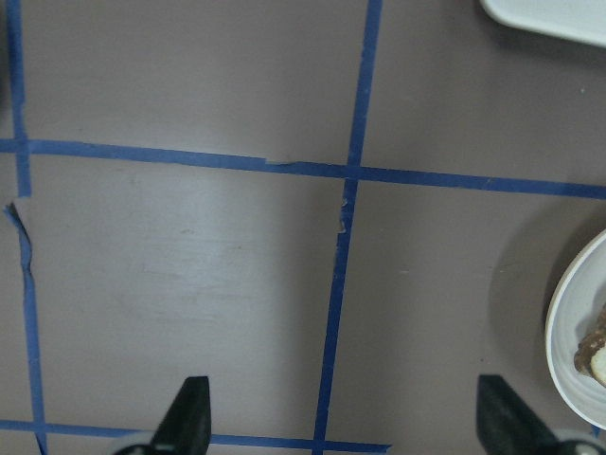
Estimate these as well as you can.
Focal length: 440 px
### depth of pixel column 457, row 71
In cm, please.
around 30.5 centimetres

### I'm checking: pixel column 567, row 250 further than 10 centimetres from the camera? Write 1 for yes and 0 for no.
1

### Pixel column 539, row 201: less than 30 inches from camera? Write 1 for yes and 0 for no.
1

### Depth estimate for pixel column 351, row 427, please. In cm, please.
around 38.1 centimetres

